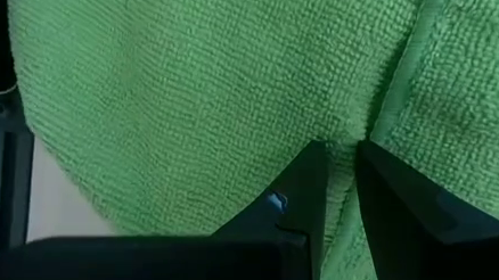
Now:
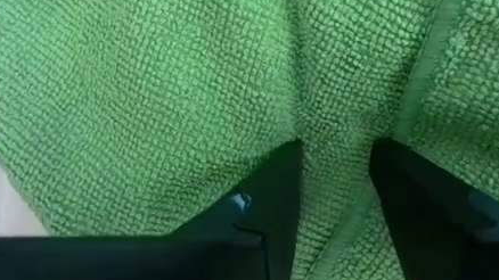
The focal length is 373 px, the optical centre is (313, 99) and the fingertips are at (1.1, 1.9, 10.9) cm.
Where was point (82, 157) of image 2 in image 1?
[126, 151]
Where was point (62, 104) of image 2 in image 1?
[106, 100]
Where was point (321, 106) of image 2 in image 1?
[328, 97]
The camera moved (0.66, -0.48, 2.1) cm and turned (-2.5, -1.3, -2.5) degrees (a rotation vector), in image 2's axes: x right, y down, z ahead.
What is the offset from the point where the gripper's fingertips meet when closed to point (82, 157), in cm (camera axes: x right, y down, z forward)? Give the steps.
In image 1: (126, 151)
Lens distortion: small
Without the rotation = (126, 151) rotated by (2.5, 1.3, 2.5) degrees = (136, 126)
Disparity in x = 136 - 82 = 54 px
Pixels from centre = 136 - 313 = -177 px
Depth = (focal length * move right - pixels from centre * move ahead) / disparity = (373 * 0.66 - (-177) * 2.1) / 54 = (246.18 - (-371.7)) / 54 = 617.88 / 54 = 11.4 cm
Right of the camera = (x - centre x) * depth / focal length = (82 - 313) * 11.4 / 373 = -7.1 cm
Down from the camera = (y - centre y) * depth / focal length = (157 - 99) * 11.4 / 373 = 1.8 cm
Offset = (right, down, depth) - fingertips = (-7.1, 1.8, 11.4) - (1.1, 1.9, 10.9) = (-8.2, -0.1, 0.5) cm
If I closed now, would that point be between the fingertips? no
